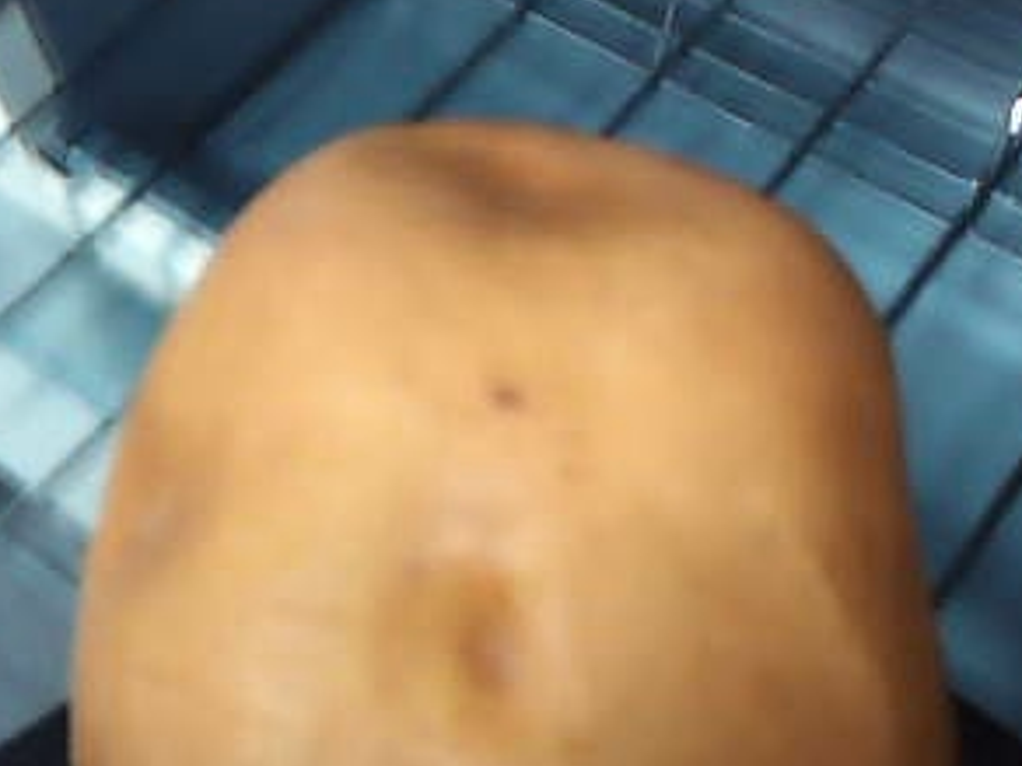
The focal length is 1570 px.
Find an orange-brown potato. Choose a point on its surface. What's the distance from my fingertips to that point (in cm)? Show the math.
Where the fingertips would meet: at (540, 701), depth ≈ 13.4 cm
Orange-brown potato: at (509, 718), depth ≈ 8.1 cm
Ahead = object depth − fingertip depth = 8.1 − 13.4 = -5.3 cm
Right of the fingertips ≈ -0.2 cm
Down from the fingertips ≈ -0.9 cm
Distance = √(ahead² + right² + down²) = √((-5.3)² + (-0.2)² + (-0.9)²) = 5.4 cm
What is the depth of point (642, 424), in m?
0.088
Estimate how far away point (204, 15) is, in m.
0.265
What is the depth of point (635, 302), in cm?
9.2
